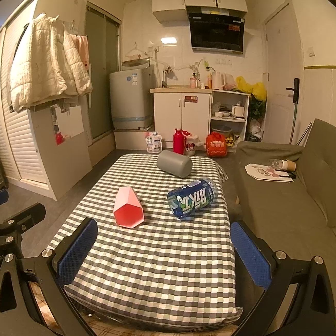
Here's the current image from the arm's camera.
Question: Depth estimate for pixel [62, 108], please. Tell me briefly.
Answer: The estimated depth of pixel [62, 108] from the camera is 1108 millimeters.

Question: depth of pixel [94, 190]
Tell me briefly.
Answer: Pixel [94, 190] has a depth from the camera of 456 millimeters.

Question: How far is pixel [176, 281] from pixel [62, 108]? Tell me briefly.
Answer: The actual distance between pixel [176, 281] and pixel [62, 108] is close to 1483 millimeters.

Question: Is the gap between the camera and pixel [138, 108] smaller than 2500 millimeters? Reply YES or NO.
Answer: YES.

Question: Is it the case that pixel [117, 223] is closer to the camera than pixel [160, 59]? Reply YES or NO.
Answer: YES.

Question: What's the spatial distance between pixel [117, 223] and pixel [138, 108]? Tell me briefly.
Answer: A string stretched from pixel [117, 223] to pixel [138, 108] would measure 1799 millimeters.

